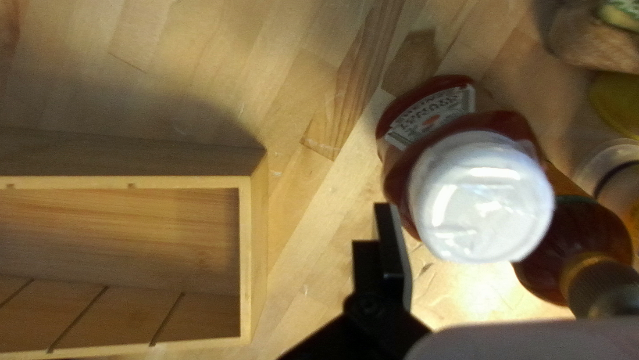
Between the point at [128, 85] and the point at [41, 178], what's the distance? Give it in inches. 3.6
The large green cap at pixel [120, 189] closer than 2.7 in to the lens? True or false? Not in view
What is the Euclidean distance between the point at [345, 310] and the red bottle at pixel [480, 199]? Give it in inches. 3.5
